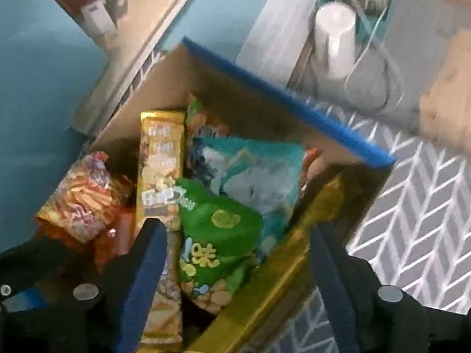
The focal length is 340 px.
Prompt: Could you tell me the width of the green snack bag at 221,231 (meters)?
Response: 0.051 m

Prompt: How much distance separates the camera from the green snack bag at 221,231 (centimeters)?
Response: 22.3 cm

